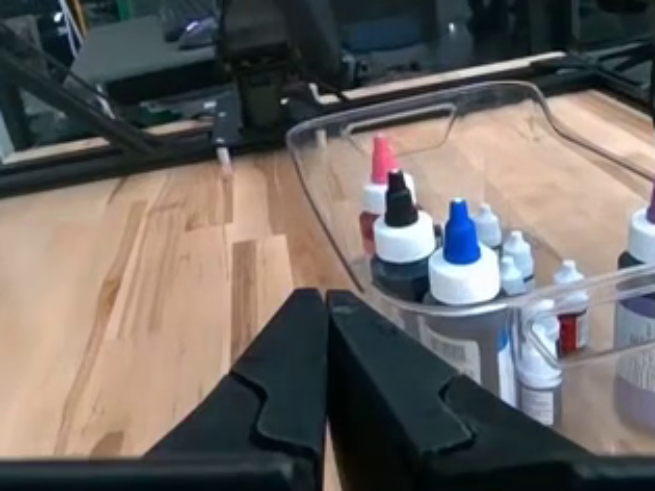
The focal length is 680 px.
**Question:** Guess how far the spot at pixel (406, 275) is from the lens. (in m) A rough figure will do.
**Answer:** 0.31 m

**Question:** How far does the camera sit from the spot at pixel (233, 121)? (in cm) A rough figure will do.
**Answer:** 77 cm

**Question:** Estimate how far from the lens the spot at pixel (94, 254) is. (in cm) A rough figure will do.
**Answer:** 57 cm

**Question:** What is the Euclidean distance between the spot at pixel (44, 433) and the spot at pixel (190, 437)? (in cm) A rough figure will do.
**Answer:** 35 cm

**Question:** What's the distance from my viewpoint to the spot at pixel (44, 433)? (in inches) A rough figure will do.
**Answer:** 14 in

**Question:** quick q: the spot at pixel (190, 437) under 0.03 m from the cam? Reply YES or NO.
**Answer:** NO

